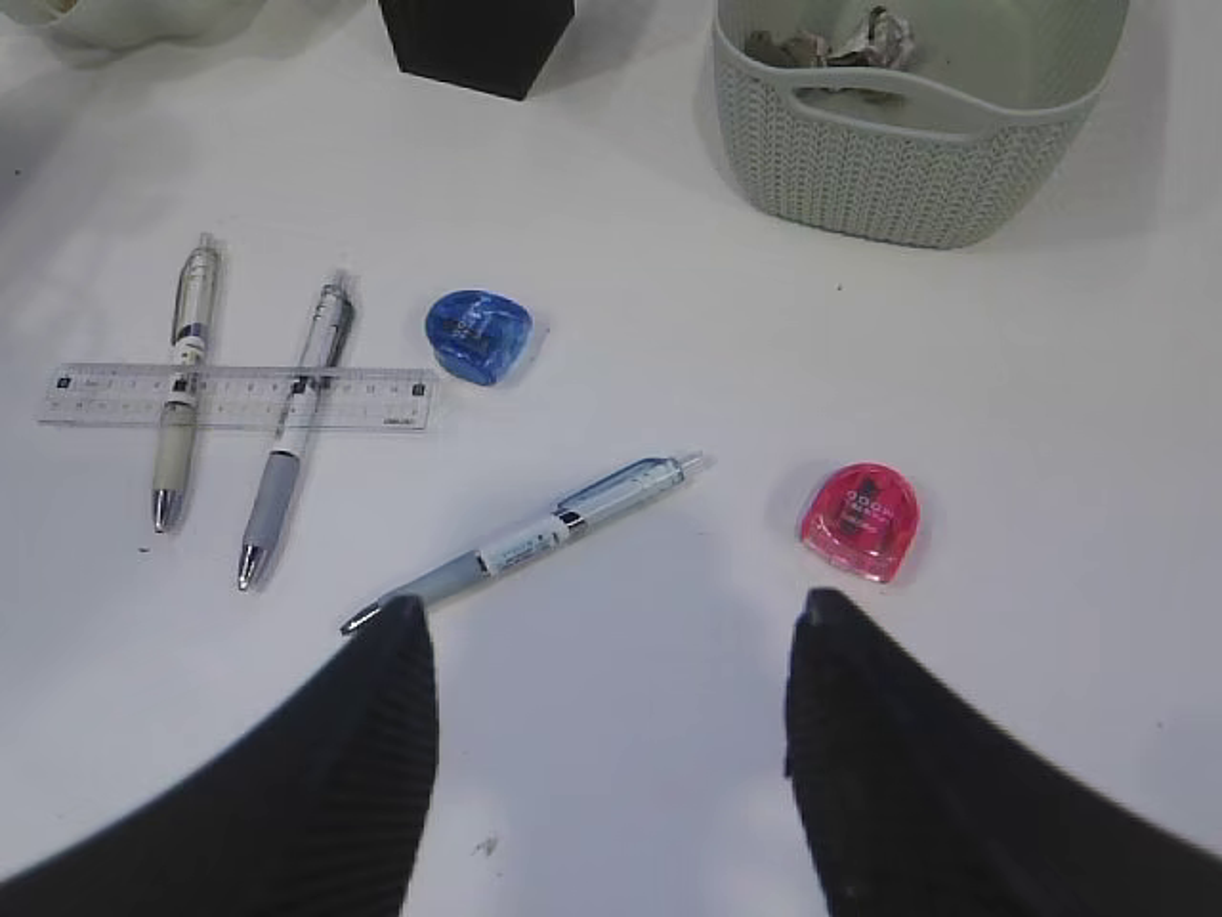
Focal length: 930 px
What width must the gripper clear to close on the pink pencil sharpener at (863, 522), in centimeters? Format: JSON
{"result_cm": 3.7}

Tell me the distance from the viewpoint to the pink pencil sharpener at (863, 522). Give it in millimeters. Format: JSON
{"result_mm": 338}

